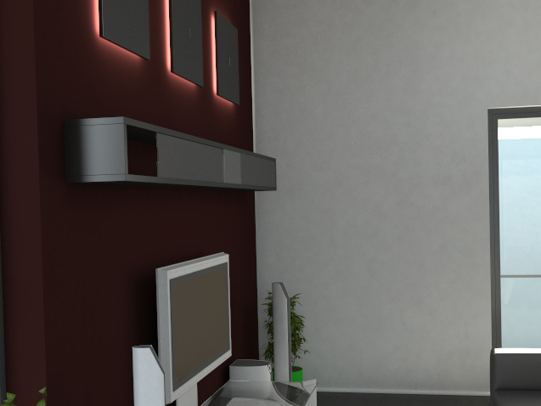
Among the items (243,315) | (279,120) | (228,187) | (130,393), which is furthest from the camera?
(279,120)

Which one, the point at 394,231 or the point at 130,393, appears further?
the point at 394,231

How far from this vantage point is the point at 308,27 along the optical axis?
7398 millimetres

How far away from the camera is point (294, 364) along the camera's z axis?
7437 mm

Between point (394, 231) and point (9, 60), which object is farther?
point (394, 231)

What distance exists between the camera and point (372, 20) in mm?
7273

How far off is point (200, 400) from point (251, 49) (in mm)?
3580

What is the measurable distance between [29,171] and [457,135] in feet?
15.5

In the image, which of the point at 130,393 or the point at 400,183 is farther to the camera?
the point at 400,183

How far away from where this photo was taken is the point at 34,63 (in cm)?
336

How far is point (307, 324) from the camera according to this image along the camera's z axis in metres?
7.41

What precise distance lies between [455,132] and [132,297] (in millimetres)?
3948

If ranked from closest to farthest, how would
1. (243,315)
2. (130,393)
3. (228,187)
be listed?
1. (130,393)
2. (228,187)
3. (243,315)

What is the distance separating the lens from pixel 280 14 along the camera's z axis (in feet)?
24.5

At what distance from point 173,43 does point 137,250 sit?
4.84 feet

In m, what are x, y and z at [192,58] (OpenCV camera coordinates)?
(-0.56, -1.04, 5.44)

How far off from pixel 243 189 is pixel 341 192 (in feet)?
4.64

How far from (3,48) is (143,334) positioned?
190 cm

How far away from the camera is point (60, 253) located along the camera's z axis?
3.53 meters

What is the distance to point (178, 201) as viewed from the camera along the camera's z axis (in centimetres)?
522

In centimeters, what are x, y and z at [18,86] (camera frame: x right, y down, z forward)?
(-112, -52, 338)

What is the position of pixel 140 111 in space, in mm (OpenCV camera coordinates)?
(-786, -551, 4576)

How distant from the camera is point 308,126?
24.3 feet
